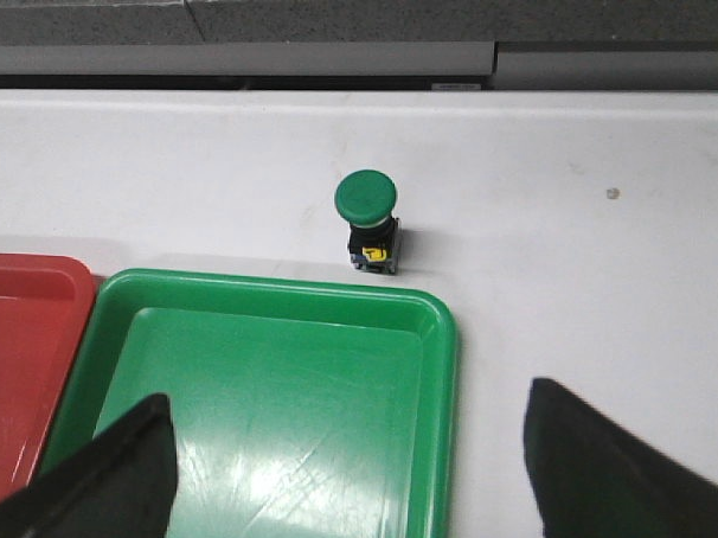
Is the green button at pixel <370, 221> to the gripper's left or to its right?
Right
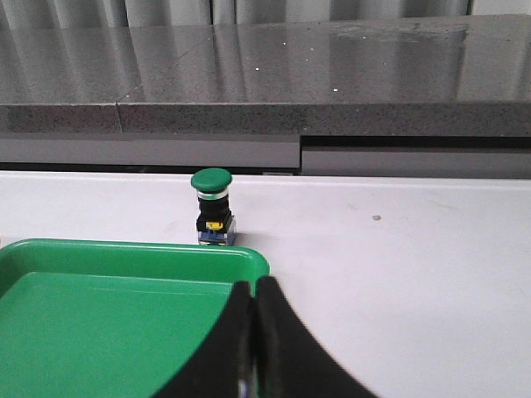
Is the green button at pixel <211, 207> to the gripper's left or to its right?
Left
